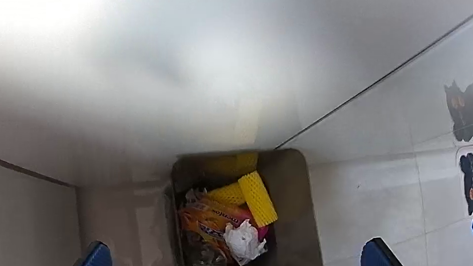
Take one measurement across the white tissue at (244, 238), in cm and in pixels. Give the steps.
Real span ≈ 5.8 cm
Edges: (229, 249), (257, 230)
Span in the image = √((257 - 229)² + (249 - 230)²) = 34 px
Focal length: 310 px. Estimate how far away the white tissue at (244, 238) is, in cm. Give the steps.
Distance = focal length × real span / span in the image = 310 × 5.8 / 34 = 52.9 cm
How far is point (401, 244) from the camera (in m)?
0.843
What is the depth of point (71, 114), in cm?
21.2
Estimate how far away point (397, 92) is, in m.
0.254
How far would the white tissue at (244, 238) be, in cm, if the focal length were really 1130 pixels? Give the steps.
Distance = focal length × real span / span in the image = 1130 × 5.8 / 34 = 192.8 cm
